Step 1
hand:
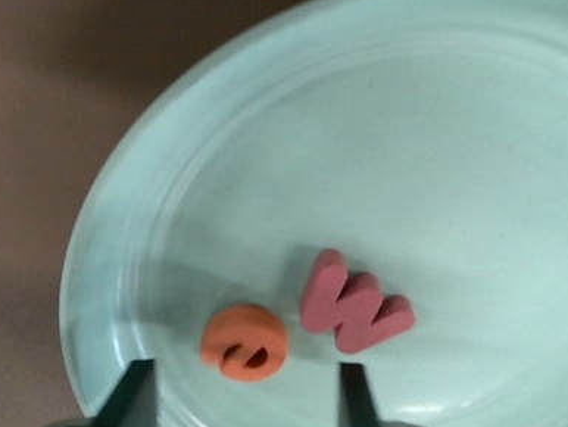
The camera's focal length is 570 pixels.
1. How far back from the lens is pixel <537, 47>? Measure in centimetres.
approximately 14.0 centimeters
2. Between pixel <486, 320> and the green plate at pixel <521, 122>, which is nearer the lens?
the green plate at pixel <521, 122>
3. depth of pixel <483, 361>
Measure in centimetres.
approximately 19.3 centimeters
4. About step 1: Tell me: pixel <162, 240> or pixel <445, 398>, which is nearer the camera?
pixel <162, 240>
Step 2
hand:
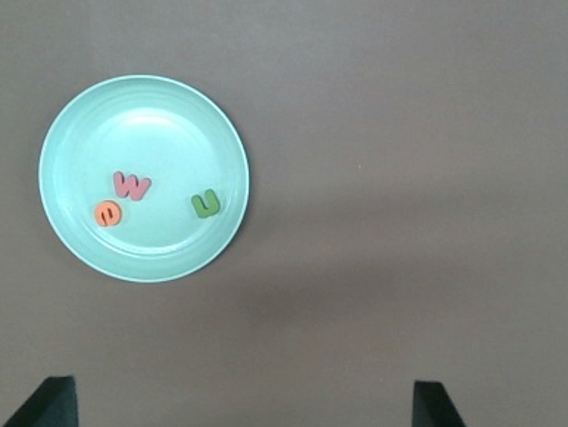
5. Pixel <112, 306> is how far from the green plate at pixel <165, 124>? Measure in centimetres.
approximately 19.5 centimeters
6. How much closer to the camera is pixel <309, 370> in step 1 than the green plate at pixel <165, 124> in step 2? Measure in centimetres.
35.6 centimeters
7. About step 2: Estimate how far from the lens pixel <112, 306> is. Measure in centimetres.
approximately 58.6 centimeters
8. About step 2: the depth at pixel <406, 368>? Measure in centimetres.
approximately 60.0 centimeters
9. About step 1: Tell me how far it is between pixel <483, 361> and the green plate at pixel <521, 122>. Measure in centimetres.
approximately 8.4 centimeters
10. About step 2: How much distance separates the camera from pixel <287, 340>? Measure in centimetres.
approximately 59.3 centimeters
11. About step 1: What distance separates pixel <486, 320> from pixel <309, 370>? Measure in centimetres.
approximately 6.0 centimeters
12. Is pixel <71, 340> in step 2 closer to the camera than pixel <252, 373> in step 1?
nope
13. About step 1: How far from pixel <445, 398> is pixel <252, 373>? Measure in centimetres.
approximately 7.0 centimeters
